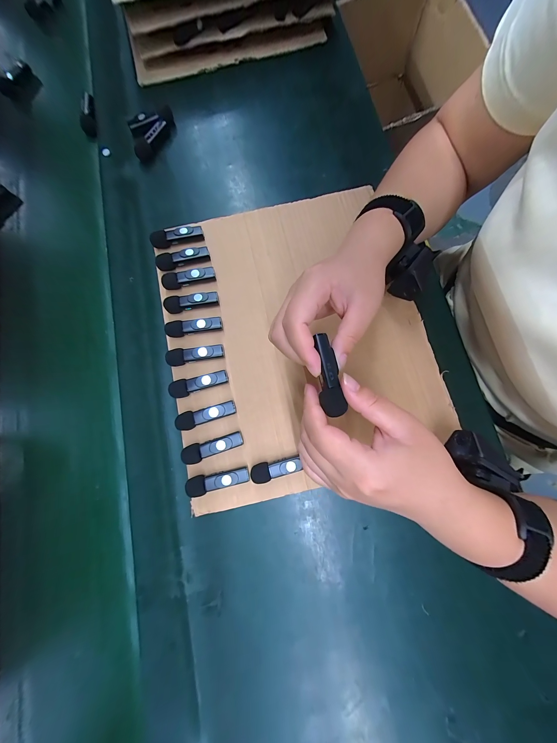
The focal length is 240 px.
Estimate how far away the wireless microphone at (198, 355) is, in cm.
28.1
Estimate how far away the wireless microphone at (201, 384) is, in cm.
27.5
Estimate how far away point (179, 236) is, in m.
0.299
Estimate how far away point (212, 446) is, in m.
0.255
